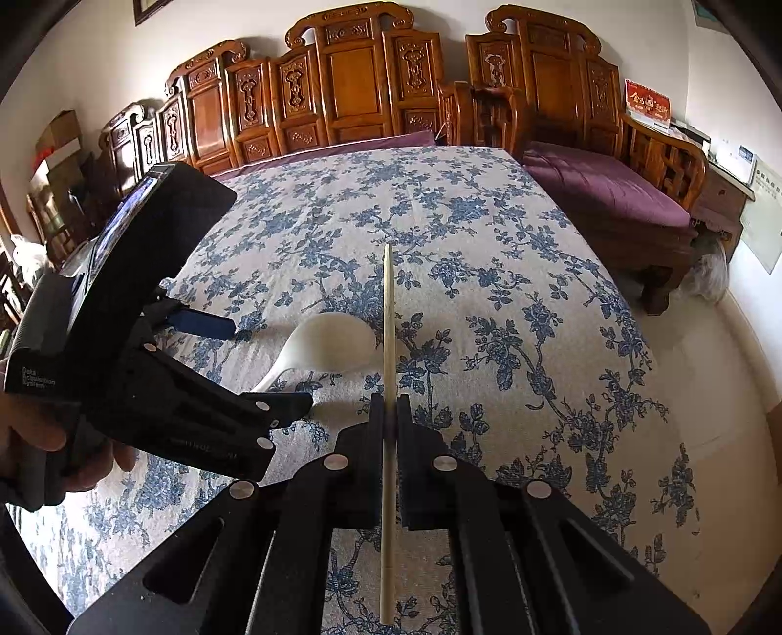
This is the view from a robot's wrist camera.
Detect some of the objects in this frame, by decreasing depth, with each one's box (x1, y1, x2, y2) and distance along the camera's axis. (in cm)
1. purple seat cushion: [212, 129, 436, 182]; 91.6 cm
2. purple seat cushion: [523, 142, 690, 227]; 58.2 cm

